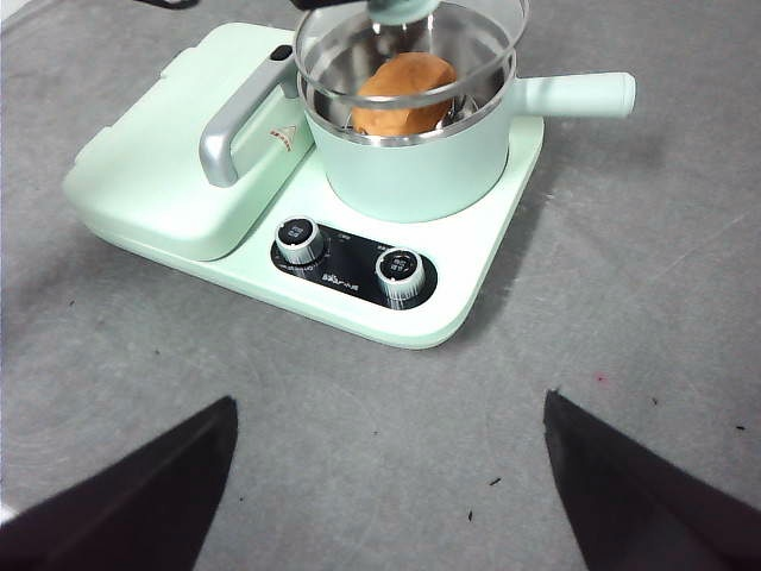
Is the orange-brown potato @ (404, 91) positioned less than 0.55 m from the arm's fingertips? Yes.
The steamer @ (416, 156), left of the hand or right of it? right
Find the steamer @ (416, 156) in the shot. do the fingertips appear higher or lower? Lower.
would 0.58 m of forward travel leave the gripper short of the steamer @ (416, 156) No.
